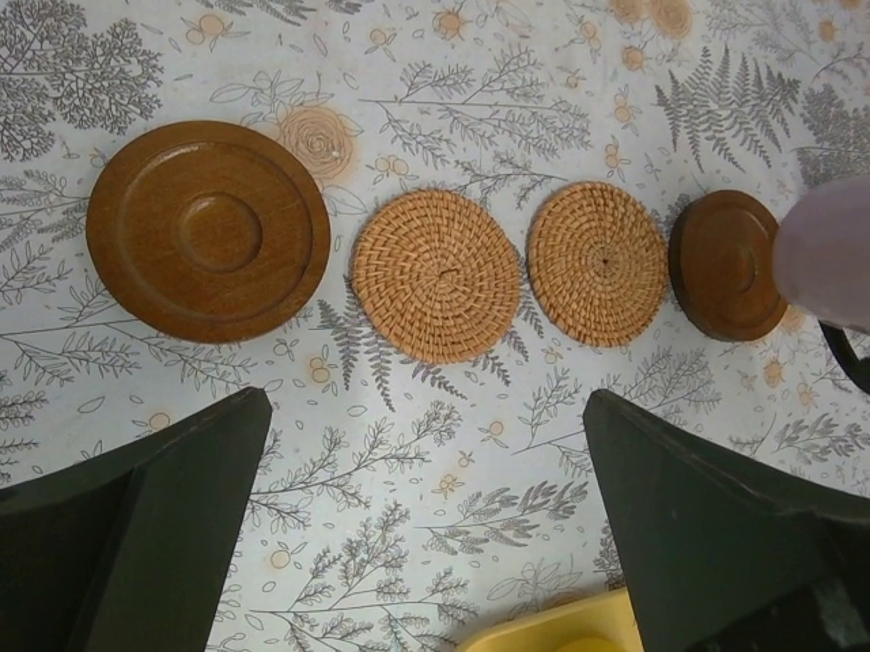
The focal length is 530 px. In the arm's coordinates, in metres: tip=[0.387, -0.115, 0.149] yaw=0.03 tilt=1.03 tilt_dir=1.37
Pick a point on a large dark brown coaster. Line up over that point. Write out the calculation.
Large dark brown coaster: pixel (204, 231)
Going straight down, the gripper lands at: (334, 396)
Offset right in the picture: about -0.067 m
Offset up in the picture: about 0.079 m
Picture right, in the arm's axes = (cos(yaw), sin(yaw)) = (cos(0.03), sin(0.03)) = (1.000, 0.030)
Picture up, in the arm's axes = (-sin(yaw), cos(yaw)) = (-0.030, 1.000)
Move = offset right * picture right + offset up * picture up = -0.067 * (1.000, 0.030) + 0.079 * (-0.030, 1.000) = (-0.069, 0.077) m
Goal = tip + move = (0.387, -0.115) + (-0.069, 0.077) = (0.318, -0.038) m
Distance to move = sqrt((-0.069)^2 + 0.077^2) = 0.103 m
Lined up already (within 0.02 m)? 0.103 >= 0.02, so no
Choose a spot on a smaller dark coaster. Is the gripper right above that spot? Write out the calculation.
Smaller dark coaster: pixel (727, 265)
Going straight down, the gripper lands at: (334, 396)
Offset right in the picture: about 0.275 m
Offset up in the picture: about 0.092 m
Picture right, in the arm's axes = (cos(yaw), sin(yaw)) = (cos(0.03), sin(0.03)) = (1.000, 0.030)
Picture up, in the arm's axes = (-sin(yaw), cos(yaw)) = (-0.030, 1.000)
Move = offset right * picture right + offset up * picture up = 0.275 * (1.000, 0.030) + 0.092 * (-0.030, 1.000) = (0.272, 0.100) m
Goal = tip + move = (0.387, -0.115) + (0.272, 0.100) = (0.659, -0.015) m
Distance to move = sqrt(0.272^2 + 0.100^2) = 0.290 m
Lined up (within 0.02 m)? 0.290 >= 0.02, so no
